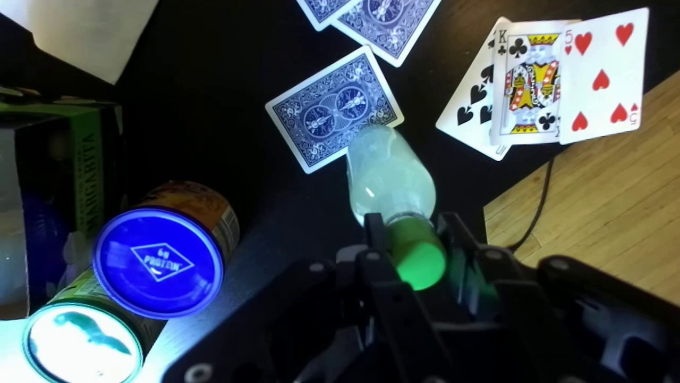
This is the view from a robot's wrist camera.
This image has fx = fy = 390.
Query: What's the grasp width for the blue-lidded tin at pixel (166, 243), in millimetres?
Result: 82
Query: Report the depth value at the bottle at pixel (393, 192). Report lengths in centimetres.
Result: 19.3
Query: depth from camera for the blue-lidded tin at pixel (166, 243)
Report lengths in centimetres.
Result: 26.4
